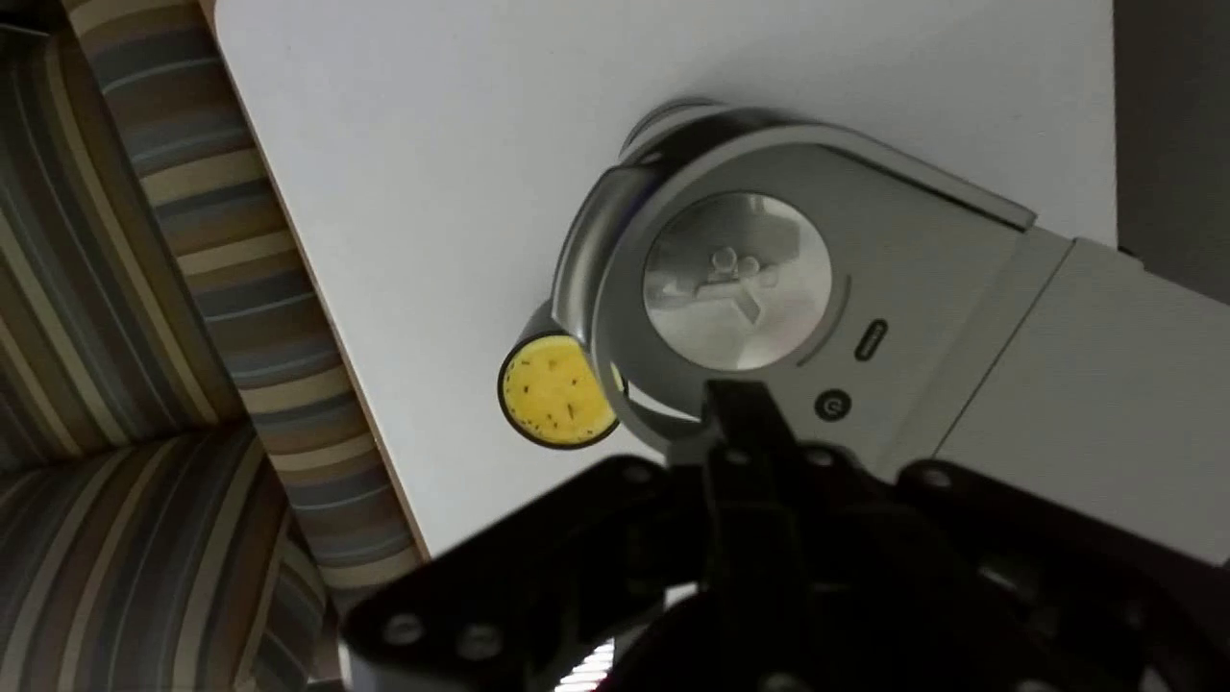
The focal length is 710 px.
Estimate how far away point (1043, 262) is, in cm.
23.0
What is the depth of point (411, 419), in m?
0.608
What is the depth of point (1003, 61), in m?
0.484
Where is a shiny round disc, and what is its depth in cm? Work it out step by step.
Location: (741, 265)
Endpoints: (679, 354), (795, 209)
Size in pixels = sqrt((795 - 679)**2 + (354 - 209)**2) = 186 px
True size ~ 5.9 cm
Depth = focal length * true size / size in pixels = 710 * 5.9 / 186 = 22.5 cm
